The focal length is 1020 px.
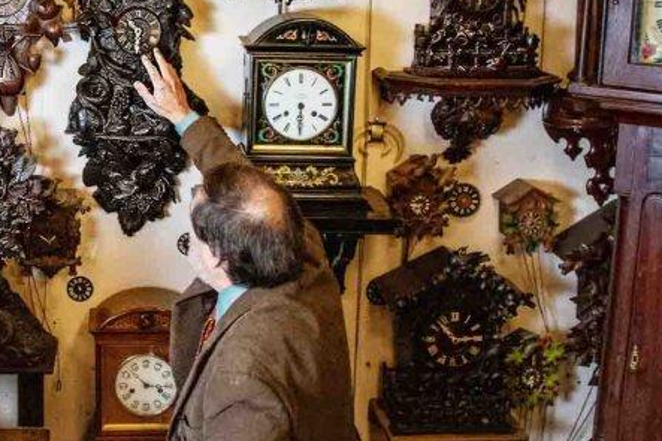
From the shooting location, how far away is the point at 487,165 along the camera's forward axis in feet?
12.0

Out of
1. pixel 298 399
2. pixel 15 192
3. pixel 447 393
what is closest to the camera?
pixel 298 399

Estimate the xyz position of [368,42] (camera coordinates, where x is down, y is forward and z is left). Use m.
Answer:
(-0.60, 3.47, -0.12)

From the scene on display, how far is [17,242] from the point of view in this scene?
9.75 ft

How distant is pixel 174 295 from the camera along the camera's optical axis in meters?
3.35

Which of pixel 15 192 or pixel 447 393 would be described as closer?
pixel 15 192

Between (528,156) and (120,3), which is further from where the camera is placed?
(528,156)

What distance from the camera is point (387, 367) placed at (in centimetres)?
364

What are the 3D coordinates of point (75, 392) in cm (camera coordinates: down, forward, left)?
(61, 353, 89)

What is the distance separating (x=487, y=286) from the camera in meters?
3.49

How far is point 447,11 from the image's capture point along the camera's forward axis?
3.33 m

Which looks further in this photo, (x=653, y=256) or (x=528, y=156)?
(x=528, y=156)

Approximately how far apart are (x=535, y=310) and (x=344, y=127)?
1.04 m

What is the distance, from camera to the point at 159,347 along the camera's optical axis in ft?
10.6

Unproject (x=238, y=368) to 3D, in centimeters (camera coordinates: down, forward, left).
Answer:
(31, 218, 20)

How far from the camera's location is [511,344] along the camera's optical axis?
3581 millimetres

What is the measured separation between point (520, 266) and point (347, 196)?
0.85 metres

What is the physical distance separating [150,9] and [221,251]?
1.12 m

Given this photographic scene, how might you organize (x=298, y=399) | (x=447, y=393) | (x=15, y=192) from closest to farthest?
1. (x=298, y=399)
2. (x=15, y=192)
3. (x=447, y=393)

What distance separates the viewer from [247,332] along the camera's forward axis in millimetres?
2236

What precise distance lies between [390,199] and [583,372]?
96 cm

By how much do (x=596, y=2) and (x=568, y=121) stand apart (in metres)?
0.51

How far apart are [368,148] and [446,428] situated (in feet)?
3.17
